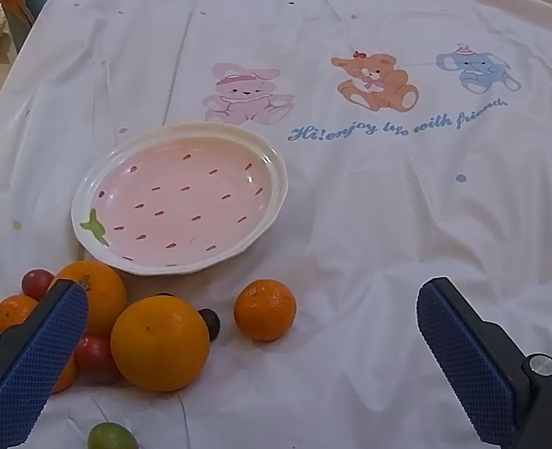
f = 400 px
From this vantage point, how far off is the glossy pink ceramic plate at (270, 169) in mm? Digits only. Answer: 369
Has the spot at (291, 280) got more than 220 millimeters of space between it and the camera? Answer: Yes
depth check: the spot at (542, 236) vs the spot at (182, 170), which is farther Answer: spot at (182, 170)
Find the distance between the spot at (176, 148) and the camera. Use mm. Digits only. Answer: 411
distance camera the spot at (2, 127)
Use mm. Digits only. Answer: 432
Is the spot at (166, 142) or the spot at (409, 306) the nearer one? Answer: spot at (409, 306)
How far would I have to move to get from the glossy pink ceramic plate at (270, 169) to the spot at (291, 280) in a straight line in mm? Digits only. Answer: 117
